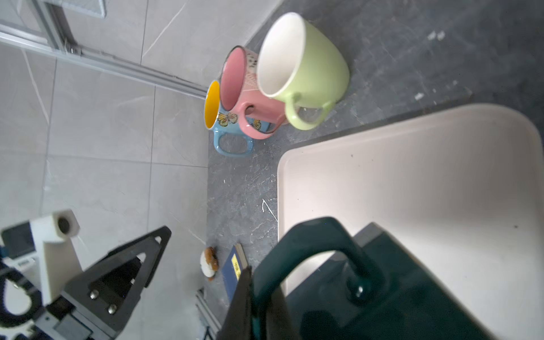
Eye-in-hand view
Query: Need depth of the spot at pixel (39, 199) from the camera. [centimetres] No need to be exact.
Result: 50 centimetres
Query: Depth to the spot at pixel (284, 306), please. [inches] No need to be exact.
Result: 3 inches
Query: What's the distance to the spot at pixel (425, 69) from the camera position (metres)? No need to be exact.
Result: 0.19 metres
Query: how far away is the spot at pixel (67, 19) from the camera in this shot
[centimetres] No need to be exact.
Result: 47 centimetres
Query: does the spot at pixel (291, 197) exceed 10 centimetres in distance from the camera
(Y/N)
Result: Y
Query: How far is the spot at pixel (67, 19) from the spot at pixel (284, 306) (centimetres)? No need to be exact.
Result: 74 centimetres
